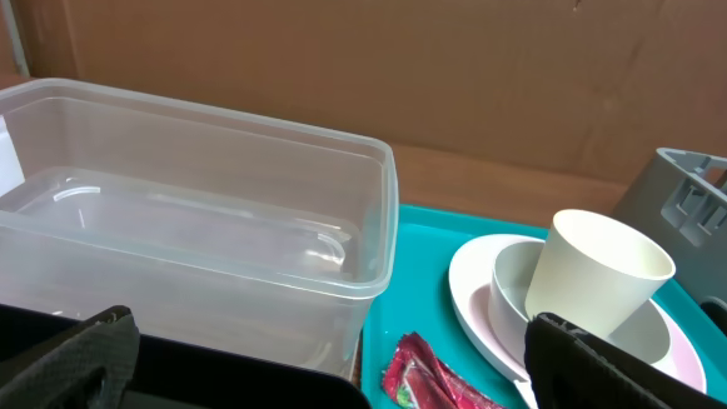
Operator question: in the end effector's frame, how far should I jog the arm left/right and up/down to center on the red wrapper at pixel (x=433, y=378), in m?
Right: 0.067m, then down: 0.162m.
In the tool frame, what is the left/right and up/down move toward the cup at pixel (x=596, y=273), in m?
Right: 0.171m, then down: 0.095m.
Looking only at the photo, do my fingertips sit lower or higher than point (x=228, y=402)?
Higher.
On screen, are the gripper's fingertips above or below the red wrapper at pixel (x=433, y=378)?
Above.
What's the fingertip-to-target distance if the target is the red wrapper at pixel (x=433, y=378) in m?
Approx. 0.209m.
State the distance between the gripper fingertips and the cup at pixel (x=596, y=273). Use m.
Approx. 0.241m.
